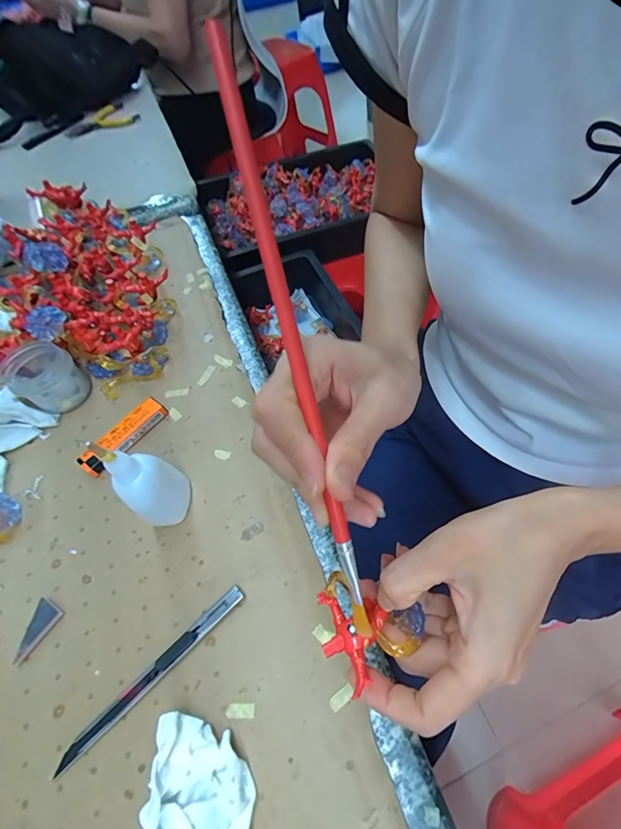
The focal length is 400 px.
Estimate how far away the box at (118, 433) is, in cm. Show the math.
Endpoints: (83, 470), (162, 405)
Physical size ≈ 9.0 cm
Apparent size = √((162 - 83)² + (470 - 405)²) = 102 px
Depth = focal length × physical size / apparent size = 400 × 9.0 / 102 = 35.3 cm
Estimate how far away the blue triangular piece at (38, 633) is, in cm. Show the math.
Endpoints: (61, 608), (13, 663)
Physical size ≈ 5.1 cm
Apparent size = √((61 - 13)² + (663 - 608)²) = 73 px
Depth = focal length × physical size / apparent size = 400 × 5.1 / 73 = 27.9 cm
